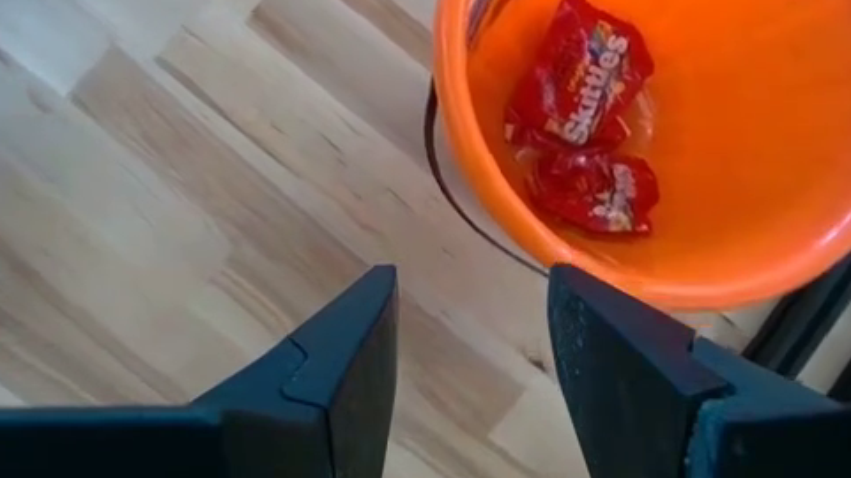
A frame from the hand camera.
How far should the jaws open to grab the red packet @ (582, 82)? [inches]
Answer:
2.1 in
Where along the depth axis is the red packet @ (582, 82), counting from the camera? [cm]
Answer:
29.6 cm
